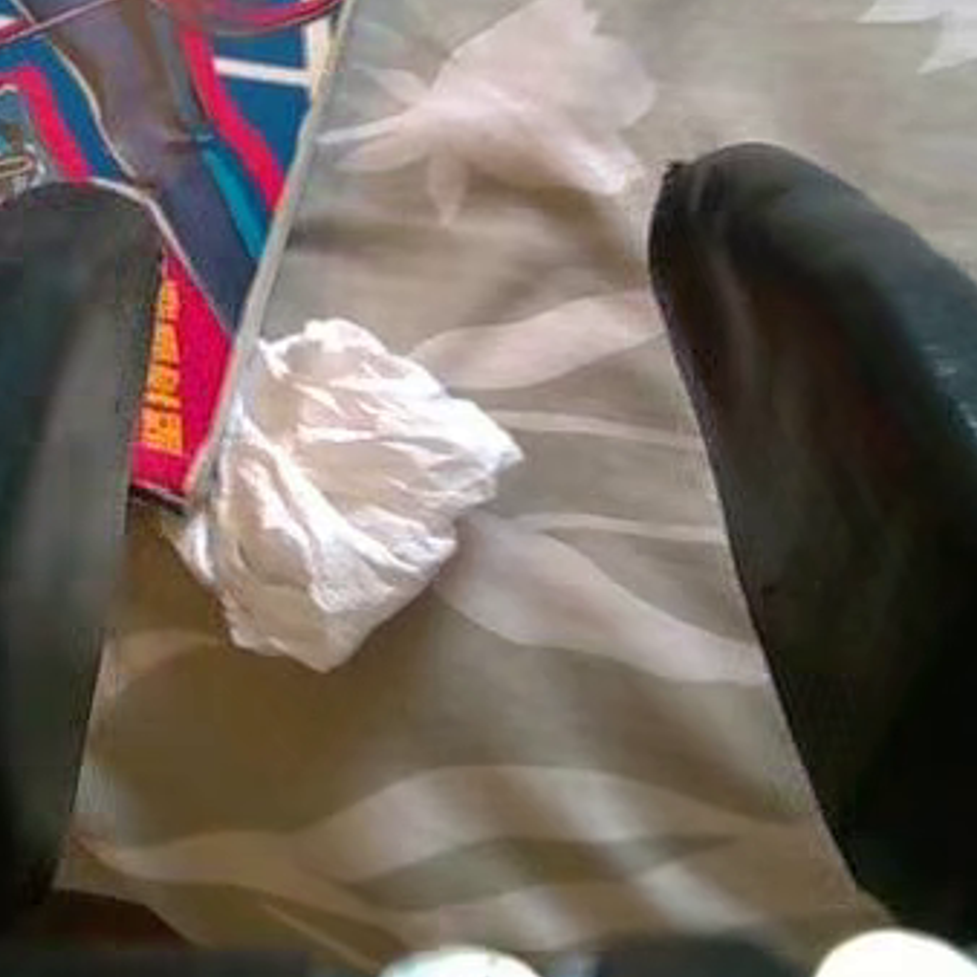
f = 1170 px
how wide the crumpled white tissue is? 4.1 cm
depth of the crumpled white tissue 18.6 cm
